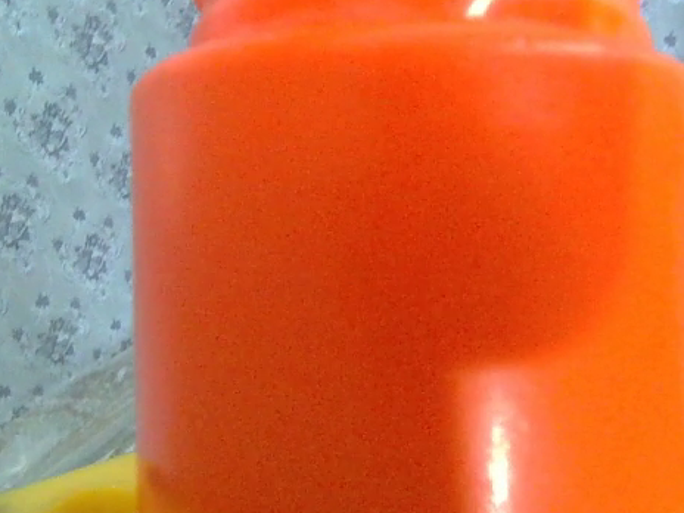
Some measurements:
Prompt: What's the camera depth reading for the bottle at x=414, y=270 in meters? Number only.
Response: 0.044

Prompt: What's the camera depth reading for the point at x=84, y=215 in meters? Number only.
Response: 0.580

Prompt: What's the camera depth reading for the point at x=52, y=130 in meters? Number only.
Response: 0.536

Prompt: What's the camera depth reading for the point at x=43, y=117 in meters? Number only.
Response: 0.527

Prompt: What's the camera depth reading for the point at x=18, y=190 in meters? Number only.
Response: 0.526

